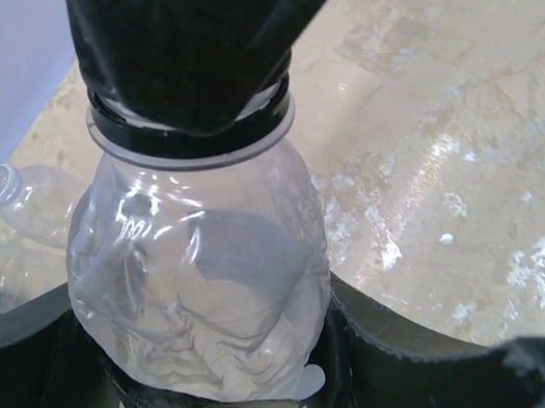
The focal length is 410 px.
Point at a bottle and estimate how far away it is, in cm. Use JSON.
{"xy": [35, 196], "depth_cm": 31.5}
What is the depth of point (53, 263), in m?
0.409
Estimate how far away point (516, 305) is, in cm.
30.4
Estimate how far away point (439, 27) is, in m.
0.408
